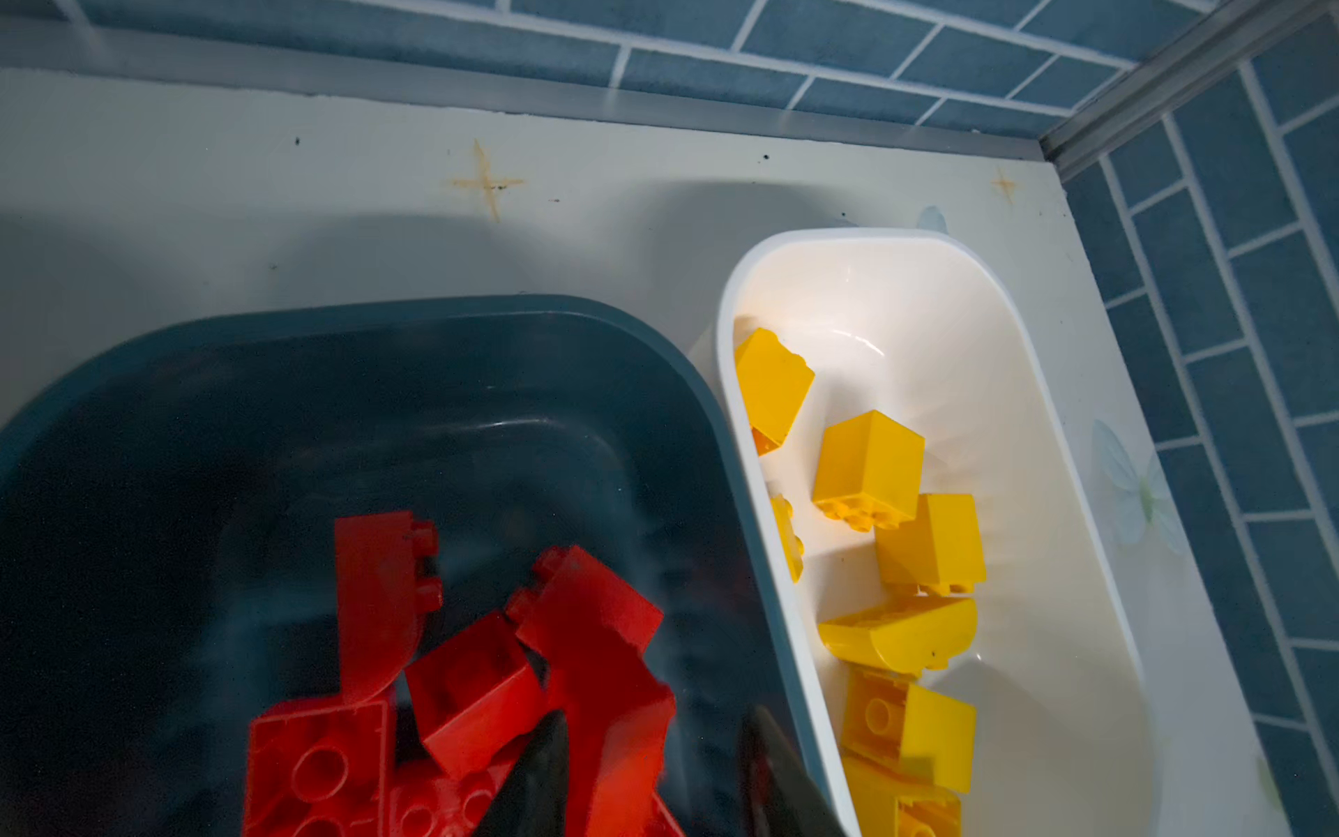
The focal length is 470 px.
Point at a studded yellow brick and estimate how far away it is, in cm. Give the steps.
Pixel: (872, 457)
Opposite edges: (859, 531), (879, 412)
Span in pixels = sqrt((879 - 859)^2 + (531 - 412)^2) = 121 px
Physical span ≈ 5.4 cm
Distance = focal length * physical span / span in pixels = 470 * 5.4 / 121 = 21.0 cm
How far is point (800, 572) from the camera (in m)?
0.20
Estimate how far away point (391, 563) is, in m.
0.13
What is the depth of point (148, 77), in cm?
17.1
